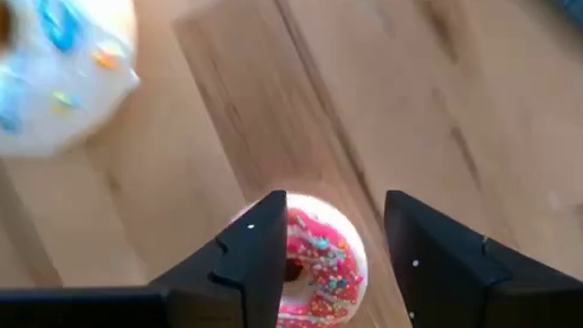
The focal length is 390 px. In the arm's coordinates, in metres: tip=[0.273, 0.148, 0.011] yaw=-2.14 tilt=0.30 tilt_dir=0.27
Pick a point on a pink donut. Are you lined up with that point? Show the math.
Pink donut: at (326, 261)
Where the gripper would land: (349, 186)
Error right in the image ≈ -0.005 m
Error up in the image ≈ -0.018 m
Image right, in the arm's axes = (cos(yaw), sin(yaw)) = (cos(-2.14), sin(-2.14)) = (-0.539, -0.842)
Image up, in the arm's axes = (-sin(yaw), cos(yaw)) = (0.842, -0.539)
Move = error right × image right + error up × image up = -0.005 × (-0.539, -0.842) + (-0.018) × (0.842, -0.539) = (-0.012, 0.014) m
New position = tip + move = (0.273, 0.148) + (-0.012, 0.014) = (0.261, 0.162) m
Length of the move = √((-0.012)² + 0.014²) = 0.018 m
Lined up (within 0.02 m)? 0.018 < 0.02, so yes
